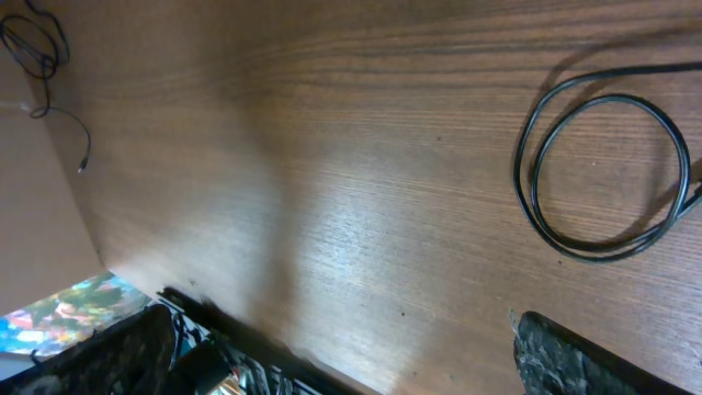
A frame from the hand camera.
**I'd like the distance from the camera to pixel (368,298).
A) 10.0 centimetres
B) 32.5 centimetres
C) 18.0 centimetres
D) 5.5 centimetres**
B)

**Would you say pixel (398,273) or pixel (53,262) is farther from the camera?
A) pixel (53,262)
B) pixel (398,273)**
A)

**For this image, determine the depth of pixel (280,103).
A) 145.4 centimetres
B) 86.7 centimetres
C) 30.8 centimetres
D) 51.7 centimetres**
C)

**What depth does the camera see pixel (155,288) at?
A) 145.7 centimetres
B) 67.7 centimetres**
B)

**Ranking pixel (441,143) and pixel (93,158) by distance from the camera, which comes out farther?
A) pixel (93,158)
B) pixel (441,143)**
A)

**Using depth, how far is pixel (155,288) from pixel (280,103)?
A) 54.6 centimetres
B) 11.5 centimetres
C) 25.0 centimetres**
A)

